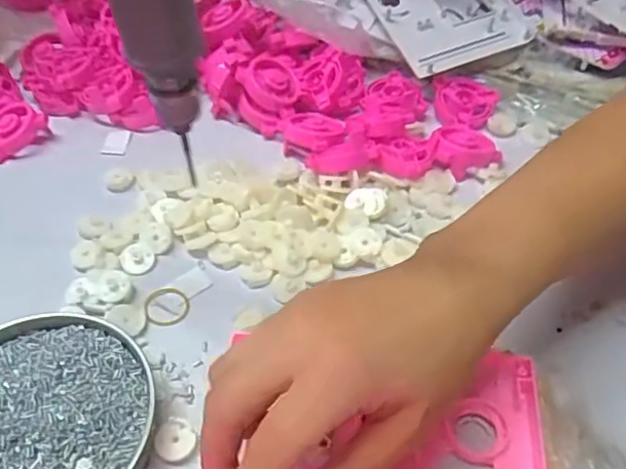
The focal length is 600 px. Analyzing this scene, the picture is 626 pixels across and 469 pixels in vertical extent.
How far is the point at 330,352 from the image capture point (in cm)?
22.5

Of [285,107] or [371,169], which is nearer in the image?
[371,169]

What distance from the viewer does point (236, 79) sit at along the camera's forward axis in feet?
1.629

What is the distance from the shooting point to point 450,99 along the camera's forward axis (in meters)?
0.511

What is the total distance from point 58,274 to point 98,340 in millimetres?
86

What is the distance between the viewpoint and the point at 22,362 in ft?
1.133

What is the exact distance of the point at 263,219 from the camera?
427mm

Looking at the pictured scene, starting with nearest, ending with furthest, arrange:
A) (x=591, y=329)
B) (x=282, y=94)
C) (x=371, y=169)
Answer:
1. (x=591, y=329)
2. (x=371, y=169)
3. (x=282, y=94)

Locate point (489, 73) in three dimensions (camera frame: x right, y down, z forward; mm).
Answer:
(154, -139, 536)

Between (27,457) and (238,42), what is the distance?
0.363 m

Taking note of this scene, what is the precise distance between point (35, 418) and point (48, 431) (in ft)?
0.038

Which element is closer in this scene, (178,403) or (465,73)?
(178,403)

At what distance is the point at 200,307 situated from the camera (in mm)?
393

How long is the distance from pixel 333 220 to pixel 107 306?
0.542 ft

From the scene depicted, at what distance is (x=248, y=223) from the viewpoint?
1.382 ft

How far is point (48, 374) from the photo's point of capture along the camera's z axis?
339 millimetres

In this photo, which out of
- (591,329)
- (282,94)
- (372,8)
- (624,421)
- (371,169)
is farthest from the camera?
(372,8)

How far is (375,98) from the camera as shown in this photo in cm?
52.1

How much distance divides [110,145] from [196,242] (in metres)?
0.145

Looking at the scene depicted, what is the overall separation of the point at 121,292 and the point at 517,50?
0.390 metres

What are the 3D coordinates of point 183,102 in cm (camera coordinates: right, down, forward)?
(-5.8, -5.9, 27.2)

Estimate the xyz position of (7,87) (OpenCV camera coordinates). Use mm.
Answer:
(-272, -130, 538)

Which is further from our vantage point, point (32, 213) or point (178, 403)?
point (32, 213)
